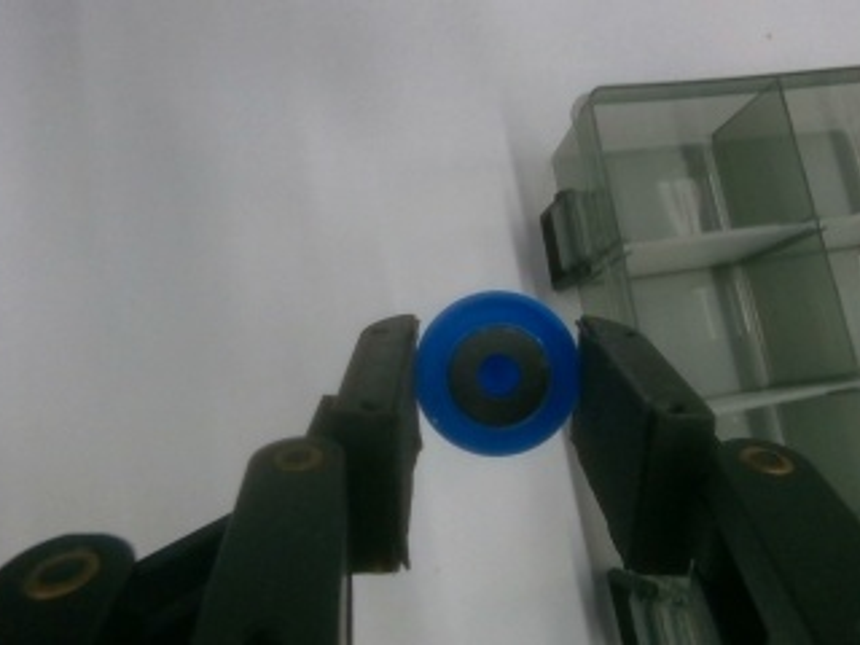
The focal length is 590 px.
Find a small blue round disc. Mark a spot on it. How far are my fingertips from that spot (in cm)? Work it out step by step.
Where the fingertips would meet: pixel (487, 367), depth ~ 11.2 cm
Small blue round disc: pixel (493, 313), depth ~ 8.5 cm
Forward = object depth - fingertip depth = 8.5 - 11.2 = -2.7 cm
Right of the fingertips ~ -0.1 cm
Down from the fingertips ~ -1.0 cm
Total distance = sqrt(forward**2 + right**2 + down**2) = sqrt((-2.7)**2 + (-0.1)**2 + (-1.0)**2) = 2.9 cm
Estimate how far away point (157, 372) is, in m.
0.18
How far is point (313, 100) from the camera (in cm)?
20.2
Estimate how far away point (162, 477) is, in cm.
17.5
